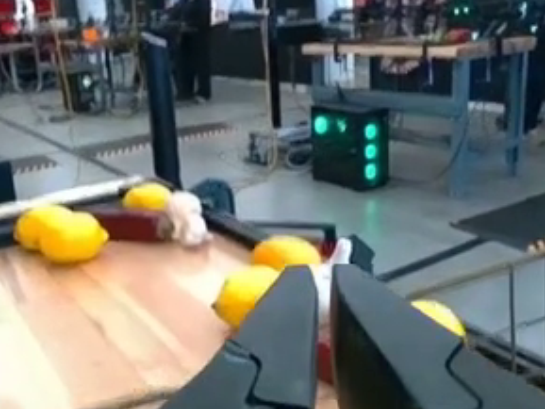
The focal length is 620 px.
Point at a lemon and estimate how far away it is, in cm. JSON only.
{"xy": [72, 242], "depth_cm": 65.8}
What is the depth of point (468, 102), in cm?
340.1
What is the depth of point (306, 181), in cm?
394.8
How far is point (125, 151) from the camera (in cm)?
437.0
